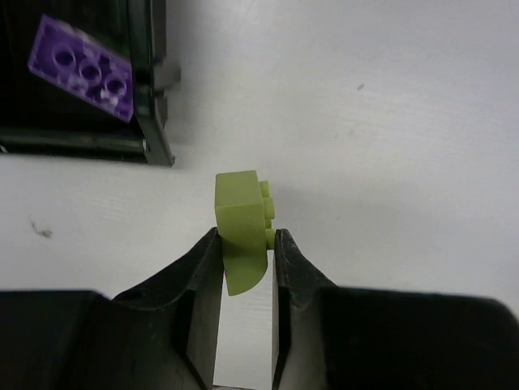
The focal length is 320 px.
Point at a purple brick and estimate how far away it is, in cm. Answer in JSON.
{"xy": [67, 58], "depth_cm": 18.7}
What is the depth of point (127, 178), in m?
0.238
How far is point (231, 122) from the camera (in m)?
0.229
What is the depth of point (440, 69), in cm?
22.4
